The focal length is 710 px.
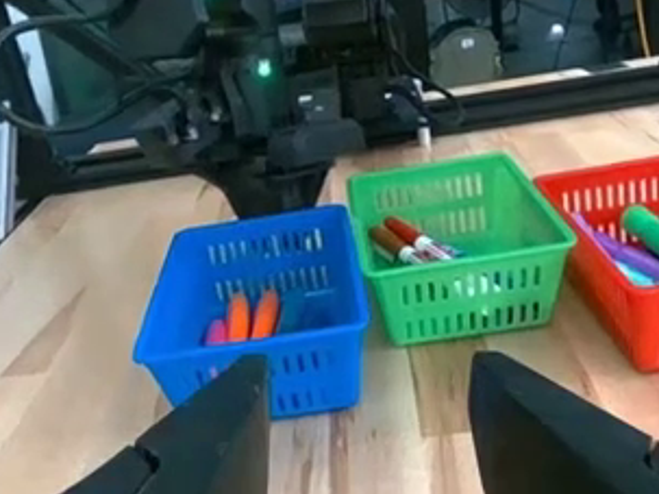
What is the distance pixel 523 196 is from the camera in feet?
1.429

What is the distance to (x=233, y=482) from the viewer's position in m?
0.076

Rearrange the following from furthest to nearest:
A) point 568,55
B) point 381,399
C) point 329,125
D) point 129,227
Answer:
point 568,55 > point 129,227 > point 329,125 > point 381,399

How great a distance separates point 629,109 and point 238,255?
1.508 feet

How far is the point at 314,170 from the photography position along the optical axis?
0.470m

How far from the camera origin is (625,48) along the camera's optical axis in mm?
2278

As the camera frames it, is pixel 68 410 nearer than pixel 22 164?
Yes

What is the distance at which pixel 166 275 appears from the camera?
1.307 ft

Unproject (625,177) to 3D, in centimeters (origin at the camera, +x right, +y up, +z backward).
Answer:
(18.5, 4.4, -45.1)

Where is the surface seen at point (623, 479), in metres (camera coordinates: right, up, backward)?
(0.027, -0.022, -0.067)

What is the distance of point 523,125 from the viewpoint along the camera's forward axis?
727 millimetres

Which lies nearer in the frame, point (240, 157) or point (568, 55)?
point (240, 157)

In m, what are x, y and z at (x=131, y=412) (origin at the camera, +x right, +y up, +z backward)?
(-0.109, -0.091, -0.383)

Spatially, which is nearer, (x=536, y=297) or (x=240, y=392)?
(x=240, y=392)

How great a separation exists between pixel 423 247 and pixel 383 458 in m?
0.152

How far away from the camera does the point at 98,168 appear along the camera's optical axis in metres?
0.780

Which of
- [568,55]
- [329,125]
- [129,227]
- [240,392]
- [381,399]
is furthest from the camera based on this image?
[568,55]

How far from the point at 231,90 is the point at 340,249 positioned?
119mm

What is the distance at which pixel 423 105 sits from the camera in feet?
2.450

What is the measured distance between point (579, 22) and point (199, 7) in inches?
102.28

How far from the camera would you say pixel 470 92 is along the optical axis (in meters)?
0.794

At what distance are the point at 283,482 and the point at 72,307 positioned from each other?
26.6cm

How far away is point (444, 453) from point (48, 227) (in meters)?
0.504
